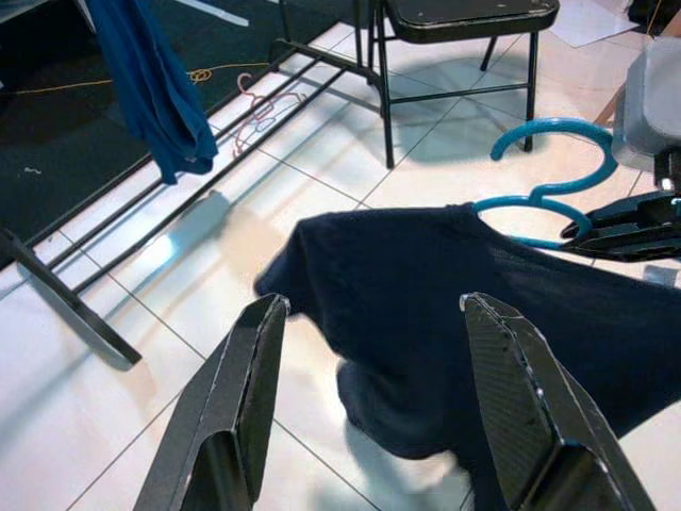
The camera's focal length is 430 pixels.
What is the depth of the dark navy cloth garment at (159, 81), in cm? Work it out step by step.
Physical span ≈ 12.7 cm
Endpoints: (118, 97), (184, 72)
Span in pixels = √((184 − 118)² + (97 − 72)²) = 71 px
Distance = focal length × physical span ÷ span in pixels = 430 × 12.7 ÷ 71 = 76.9 cm
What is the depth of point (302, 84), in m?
1.395
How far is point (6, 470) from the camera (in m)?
0.805
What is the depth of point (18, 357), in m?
0.916
